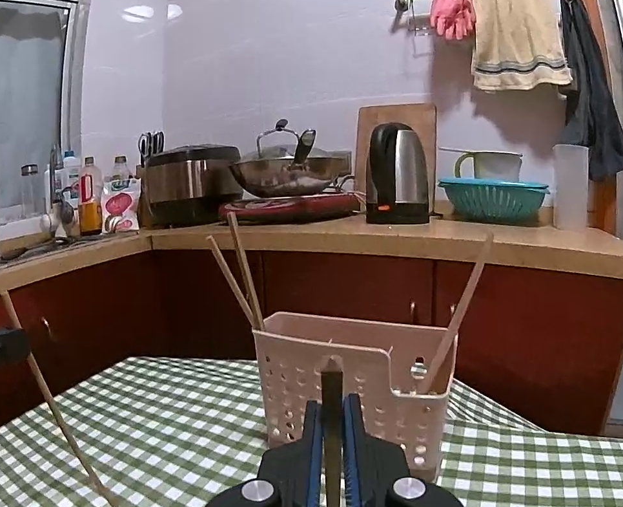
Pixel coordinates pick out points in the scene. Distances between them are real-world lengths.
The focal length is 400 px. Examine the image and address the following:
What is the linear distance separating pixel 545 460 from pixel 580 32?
1.135 metres

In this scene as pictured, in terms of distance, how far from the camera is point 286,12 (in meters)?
1.336

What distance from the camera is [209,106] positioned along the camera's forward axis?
5.114ft

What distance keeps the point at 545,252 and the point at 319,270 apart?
1.401 feet

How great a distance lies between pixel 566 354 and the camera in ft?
1.904

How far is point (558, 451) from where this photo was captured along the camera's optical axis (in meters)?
0.338

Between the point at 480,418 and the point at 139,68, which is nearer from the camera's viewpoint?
the point at 480,418

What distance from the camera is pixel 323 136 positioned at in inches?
53.09

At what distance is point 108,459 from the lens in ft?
1.221

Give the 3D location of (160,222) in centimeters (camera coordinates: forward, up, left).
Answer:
(114.1, 10.3, 45.6)

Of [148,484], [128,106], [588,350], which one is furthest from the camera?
[128,106]

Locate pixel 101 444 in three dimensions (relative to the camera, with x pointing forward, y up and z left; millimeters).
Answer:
(401, -225, 267)

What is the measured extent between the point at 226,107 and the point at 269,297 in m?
0.993

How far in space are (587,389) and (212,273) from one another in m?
0.843

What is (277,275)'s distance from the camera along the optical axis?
83.5 cm

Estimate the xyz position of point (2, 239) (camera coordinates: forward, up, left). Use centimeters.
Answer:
(103.4, 9.4, 103.5)

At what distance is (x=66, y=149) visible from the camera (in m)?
1.377

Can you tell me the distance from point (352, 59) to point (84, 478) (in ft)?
4.445

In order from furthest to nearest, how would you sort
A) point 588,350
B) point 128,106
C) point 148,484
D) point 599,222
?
point 128,106, point 599,222, point 588,350, point 148,484

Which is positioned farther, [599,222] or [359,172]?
[359,172]

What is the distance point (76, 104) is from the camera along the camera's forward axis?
1.330 metres

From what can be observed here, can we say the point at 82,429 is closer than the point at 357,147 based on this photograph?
Yes

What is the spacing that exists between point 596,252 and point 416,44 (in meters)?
0.935
